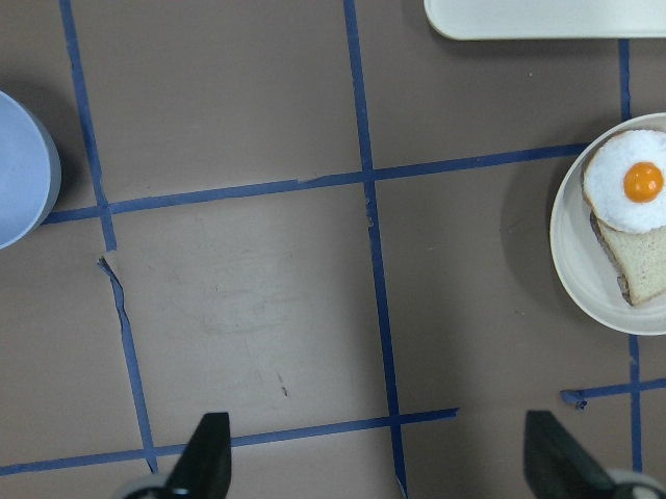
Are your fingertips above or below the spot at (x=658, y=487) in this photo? The fingertips appear above the spot at (x=658, y=487) in the photo.
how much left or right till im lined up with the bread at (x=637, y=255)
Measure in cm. Maybe 25.9 cm to the right.
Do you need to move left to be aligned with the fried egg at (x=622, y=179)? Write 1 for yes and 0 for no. 0
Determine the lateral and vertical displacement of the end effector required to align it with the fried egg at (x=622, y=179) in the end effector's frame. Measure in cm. It's 23.4 cm to the right and 9.0 cm up in the gripper's frame.
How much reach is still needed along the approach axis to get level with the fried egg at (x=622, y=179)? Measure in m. 0.271 m from the fingertips.
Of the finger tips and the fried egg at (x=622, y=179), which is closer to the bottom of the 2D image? The finger tips are nearer the bottom of the 2D image than the fried egg at (x=622, y=179).
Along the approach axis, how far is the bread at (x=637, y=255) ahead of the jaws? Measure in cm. That'd be 28.4 cm.
